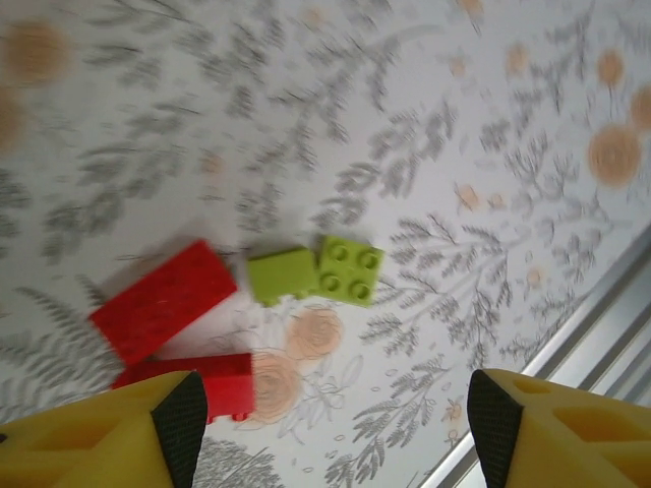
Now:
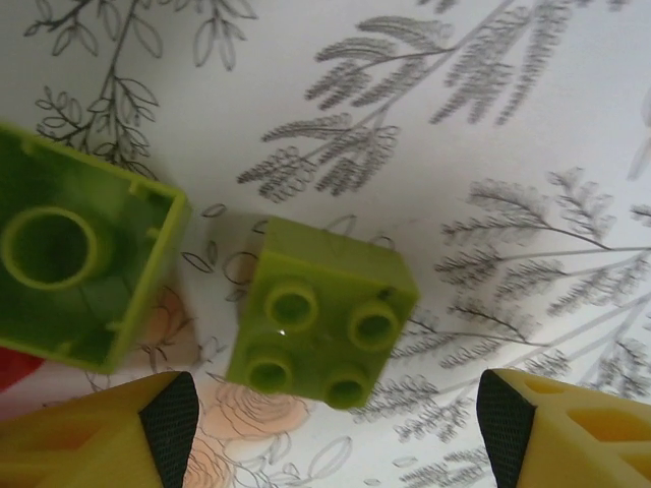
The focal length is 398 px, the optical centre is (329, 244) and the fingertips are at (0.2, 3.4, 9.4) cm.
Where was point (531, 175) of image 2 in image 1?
[419, 214]
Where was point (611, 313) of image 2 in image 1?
[468, 275]
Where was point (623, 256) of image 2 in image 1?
[465, 247]
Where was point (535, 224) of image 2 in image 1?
[426, 234]
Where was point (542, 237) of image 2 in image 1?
[430, 240]
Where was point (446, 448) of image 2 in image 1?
[411, 362]
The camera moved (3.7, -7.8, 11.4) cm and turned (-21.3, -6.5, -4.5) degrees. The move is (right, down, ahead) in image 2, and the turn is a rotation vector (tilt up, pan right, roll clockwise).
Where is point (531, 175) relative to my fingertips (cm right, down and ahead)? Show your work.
In image 1: (419, 214)
Lens distortion: small
Corrected for the turn = (419, 214) rotated by (21.3, 6.5, 4.5) degrees = (489, 60)
Shift in y = 60 − 175 = -115 px
Pixels from centre = 60 − 244 = -184 px
Depth = (focal length × move down − pixels from centre × move ahead) / shift = (398 × (-7.8) − (-184) × 11.4) / (-115) = (-3104.4 − (-2097.6)) / (-115) = -1006.8 / (-115) = 8.8 cm
Right of the camera = (x − centre x) × depth / focal length = (531 − 329) × 8.8 / 398 = 4.5 cm
Down from the camera = (y − centre y) × depth / focal length = (175 − 244) × 8.8 / 398 = -1.5 cm
Offset = (right, down, depth) − fingertips = (4.5, -1.5, 8.8) − (0.2, 3.4, 9.4) = (4.3, -4.9, -0.6) cm
If I closed now, would that point be between the fingertips? no
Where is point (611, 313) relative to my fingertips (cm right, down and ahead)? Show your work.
In image 1: (468, 275)
Lens distortion: small
Corrected for the turn = (468, 275) rotated by (21.3, 6.5, 4.5) degrees = (531, 135)
Shift in y = 135 − 313 = -178 px
Pixels from centre = 135 − 244 = -109 px
Depth = (focal length × move down − pixels from centre × move ahead) / shift = (398 × (-7.8) − (-109) × 11.4) / (-178) = (-3104.4 − (-1242.6)) / (-178) = -1861.8 / (-178) = 10.5 cm
Right of the camera = (x − centre x) × depth / focal length = (611 − 329) × 10.5 / 398 = 7.4 cm
Down from the camera = (y − centre y) × depth / focal length = (313 − 244) × 10.5 / 398 = 1.8 cm
Offset = (right, down, depth) − fingertips = (7.4, 1.8, 10.5) − (0.2, 3.4, 9.4) = (7.2, -1.6, 1.1) cm
If I closed now, would that point be between the fingertips? no
